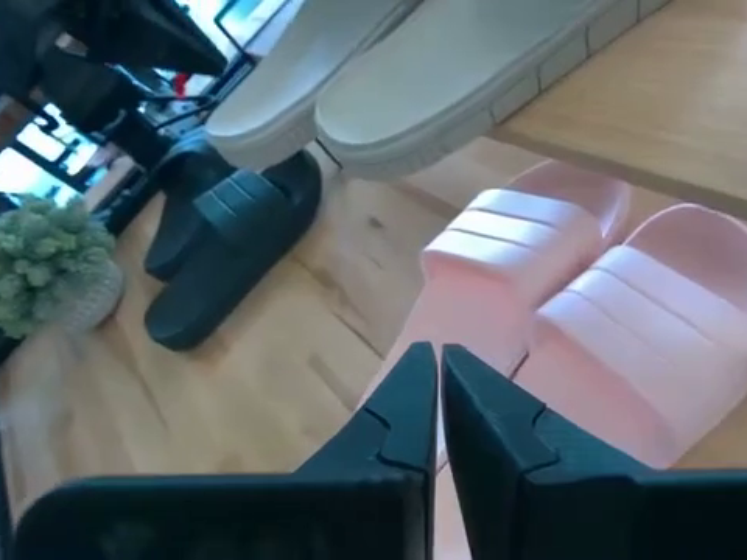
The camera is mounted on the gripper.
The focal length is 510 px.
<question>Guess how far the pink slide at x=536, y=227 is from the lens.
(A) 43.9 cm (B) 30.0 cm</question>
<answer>(B)</answer>
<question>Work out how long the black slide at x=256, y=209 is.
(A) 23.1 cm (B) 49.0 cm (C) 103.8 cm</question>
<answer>(A)</answer>
